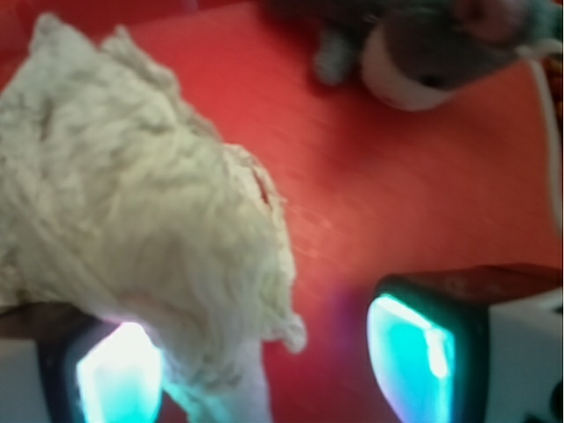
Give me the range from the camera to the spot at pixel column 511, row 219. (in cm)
Depth: 8.0 cm.
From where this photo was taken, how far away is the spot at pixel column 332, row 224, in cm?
Its depth is about 7.3 cm.
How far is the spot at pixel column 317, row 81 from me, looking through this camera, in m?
It's 0.079 m away.
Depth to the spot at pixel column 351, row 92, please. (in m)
Estimated at 0.079 m.
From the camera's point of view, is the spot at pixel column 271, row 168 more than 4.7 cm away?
Yes.
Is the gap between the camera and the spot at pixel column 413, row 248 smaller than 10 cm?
Yes.
